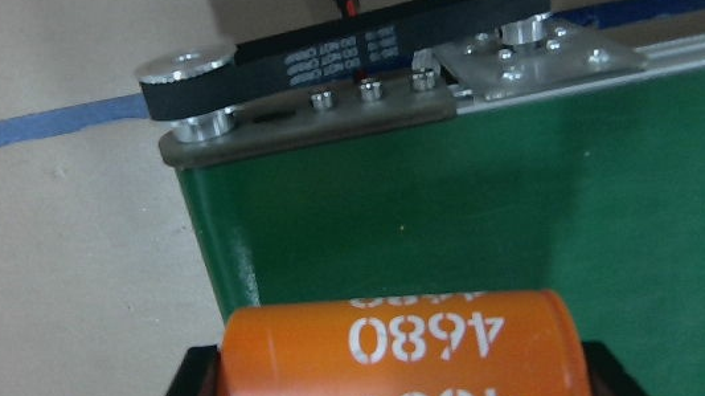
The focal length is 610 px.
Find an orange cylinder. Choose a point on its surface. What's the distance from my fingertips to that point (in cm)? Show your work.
Where the fingertips would meet: pixel (391, 361), depth ≈ 16.0 cm
Orange cylinder: pixel (455, 374), depth ≈ 12.6 cm
Ahead = object depth - fingertip depth = 12.6 - 16.0 = -3.4 cm
Right of the fingertips ≈ 1.1 cm
Down from the fingertips ≈ -1.0 cm
Distance = √(ahead² + right² + down²) = √((-3.4)² + 1.1² + (-1.0)²) = 3.7 cm
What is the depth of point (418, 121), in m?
0.164
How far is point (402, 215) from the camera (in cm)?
17.6
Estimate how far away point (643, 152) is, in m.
0.175
